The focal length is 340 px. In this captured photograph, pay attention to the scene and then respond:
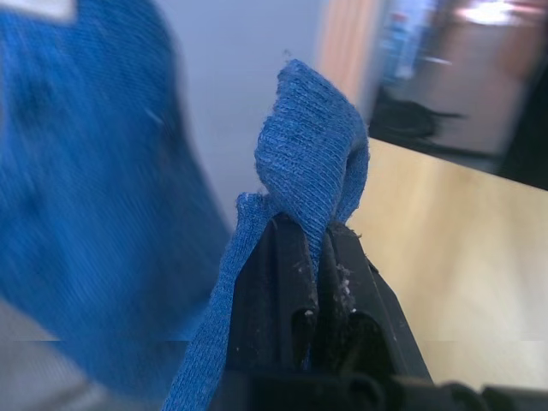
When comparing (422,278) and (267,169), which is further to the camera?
(422,278)

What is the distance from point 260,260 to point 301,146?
1.24 inches

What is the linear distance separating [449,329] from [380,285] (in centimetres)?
21.3

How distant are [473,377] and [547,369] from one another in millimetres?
47

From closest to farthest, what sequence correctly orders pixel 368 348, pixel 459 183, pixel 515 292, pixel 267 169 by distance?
pixel 368 348 < pixel 267 169 < pixel 515 292 < pixel 459 183

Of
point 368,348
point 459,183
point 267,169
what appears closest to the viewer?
point 368,348

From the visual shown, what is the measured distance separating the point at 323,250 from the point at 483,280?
0.843 feet

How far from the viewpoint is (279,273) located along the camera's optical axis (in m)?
0.066

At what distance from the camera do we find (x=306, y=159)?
0.083m

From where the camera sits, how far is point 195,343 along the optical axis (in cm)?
9.0

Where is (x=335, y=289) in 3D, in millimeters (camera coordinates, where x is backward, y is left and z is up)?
(-66, -12, -17)

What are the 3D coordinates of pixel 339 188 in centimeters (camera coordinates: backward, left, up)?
(-8.5, -1.6, 0.4)

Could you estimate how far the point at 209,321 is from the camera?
89mm

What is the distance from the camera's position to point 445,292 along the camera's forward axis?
0.266 meters

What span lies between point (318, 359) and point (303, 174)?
0.041 metres

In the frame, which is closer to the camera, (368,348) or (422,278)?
(368,348)

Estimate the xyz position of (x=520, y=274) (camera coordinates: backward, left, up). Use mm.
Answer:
(-270, -200, -57)

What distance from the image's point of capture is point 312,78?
0.092 metres

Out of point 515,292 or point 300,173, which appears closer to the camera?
point 300,173

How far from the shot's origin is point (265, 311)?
61 mm

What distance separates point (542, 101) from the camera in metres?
0.818

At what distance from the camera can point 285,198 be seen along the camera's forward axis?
0.082 m
